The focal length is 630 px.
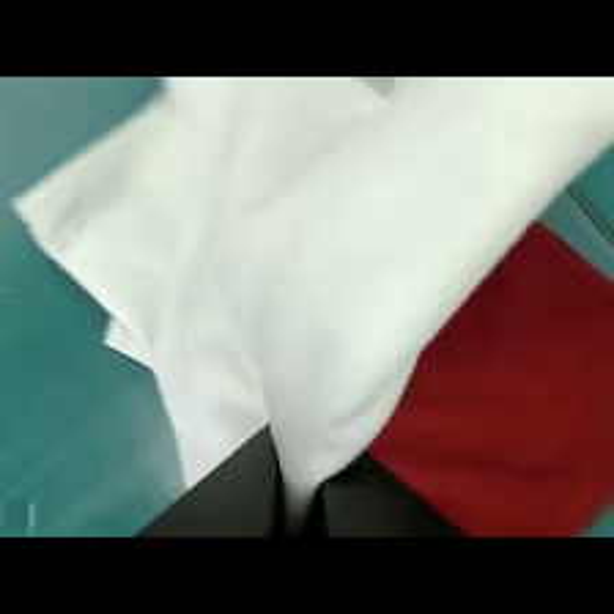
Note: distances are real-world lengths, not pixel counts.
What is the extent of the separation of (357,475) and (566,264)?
31.7 centimetres

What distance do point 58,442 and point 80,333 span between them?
92 mm

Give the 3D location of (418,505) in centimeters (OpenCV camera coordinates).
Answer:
(2.7, 2.9, 11.1)

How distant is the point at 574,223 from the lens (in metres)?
0.39

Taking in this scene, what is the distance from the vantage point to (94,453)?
1.632 ft

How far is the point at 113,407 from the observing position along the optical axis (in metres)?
0.49

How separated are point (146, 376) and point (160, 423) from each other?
0.122 feet

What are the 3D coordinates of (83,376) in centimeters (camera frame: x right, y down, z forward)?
(-14.4, 2.8, 49.3)

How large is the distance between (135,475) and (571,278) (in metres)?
0.34

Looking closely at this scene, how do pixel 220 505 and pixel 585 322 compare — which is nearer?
pixel 220 505

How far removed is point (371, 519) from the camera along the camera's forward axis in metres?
0.11

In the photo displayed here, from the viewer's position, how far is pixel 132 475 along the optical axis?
49.0 centimetres

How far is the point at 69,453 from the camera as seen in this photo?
0.50 metres

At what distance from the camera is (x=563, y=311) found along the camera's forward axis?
1.275 feet

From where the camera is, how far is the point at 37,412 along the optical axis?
19.92 inches

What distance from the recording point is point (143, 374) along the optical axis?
0.48 m

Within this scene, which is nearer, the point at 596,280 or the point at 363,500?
the point at 363,500

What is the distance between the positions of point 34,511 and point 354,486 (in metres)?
0.46

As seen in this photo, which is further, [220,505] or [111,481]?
[111,481]

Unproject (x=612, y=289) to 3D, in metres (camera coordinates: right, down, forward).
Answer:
(0.210, -0.032, 0.383)
